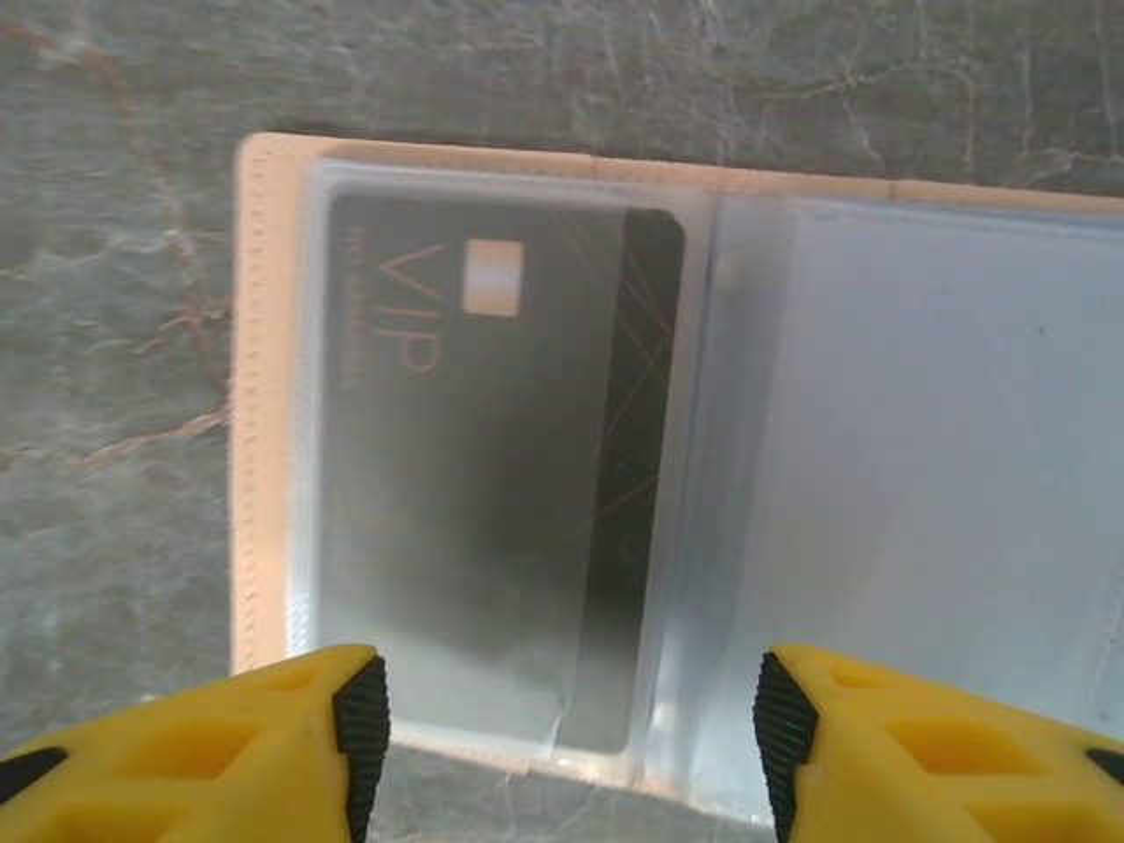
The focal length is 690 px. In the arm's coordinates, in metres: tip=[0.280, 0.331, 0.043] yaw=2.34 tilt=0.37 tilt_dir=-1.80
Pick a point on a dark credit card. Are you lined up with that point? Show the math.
Dark credit card: pixel (510, 510)
Where the gripper would land: (593, 620)
Gap right in the image: about -0.014 m
Gap up in the image: about 0.017 m
Image right, in the arm's axes = (cos(yaw), sin(yaw)) = (cos(2.34), sin(2.34)) = (-0.696, 0.718)
Image up, in the arm's axes = (-sin(yaw), cos(yaw)) = (-0.718, -0.696)
Move = gap right * image right + gap up * image up = -0.014 * (-0.696, 0.718) + 0.017 * (-0.718, -0.696) = (-0.002, -0.022) m
Target = tip + move = (0.280, 0.331) + (-0.002, -0.022) = (0.278, 0.309) m
Distance to move = sqrt((-0.002)^2 + (-0.022)^2) = 0.022 m
Lined up (within 0.02 m)? 0.022 >= 0.02, so no
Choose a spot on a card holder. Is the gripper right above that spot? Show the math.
Card holder: pixel (260, 439)
Where the gripper would land: (593, 620)
Gap right in the image: about -0.061 m
Gap up in the image: about 0.026 m
Image right, in the arm's axes = (cos(yaw), sin(yaw)) = (cos(2.34), sin(2.34)) = (-0.696, 0.718)
Image up, in the arm's axes = (-sin(yaw), cos(yaw)) = (-0.718, -0.696)
Move = gap right * image right + gap up * image up = -0.061 * (-0.696, 0.718) + 0.026 * (-0.718, -0.696) = (0.024, -0.062) m
Target = tip + move = (0.280, 0.331) + (0.024, -0.062) = (0.304, 0.269) m
Distance to move = sqrt(0.024^2 + (-0.062)^2) = 0.066 m
Lined up (within 0.02 m)? 0.066 >= 0.02, so no
